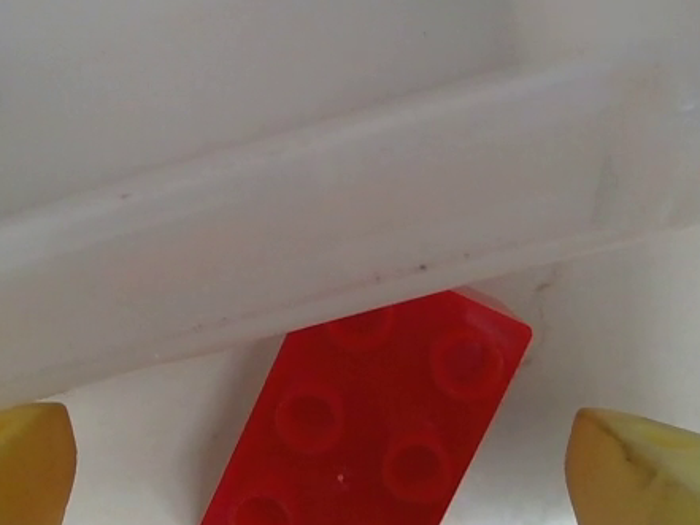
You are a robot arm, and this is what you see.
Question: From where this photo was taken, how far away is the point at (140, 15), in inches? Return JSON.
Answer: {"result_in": 4.0}

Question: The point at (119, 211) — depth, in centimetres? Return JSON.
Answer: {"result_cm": 10.5}

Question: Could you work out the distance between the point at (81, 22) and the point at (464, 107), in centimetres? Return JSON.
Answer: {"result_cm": 6.7}

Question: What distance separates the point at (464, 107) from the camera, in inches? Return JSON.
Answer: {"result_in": 4.1}

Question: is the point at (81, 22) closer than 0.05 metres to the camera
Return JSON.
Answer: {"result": false}

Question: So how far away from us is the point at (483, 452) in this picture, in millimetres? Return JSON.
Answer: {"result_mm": 112}

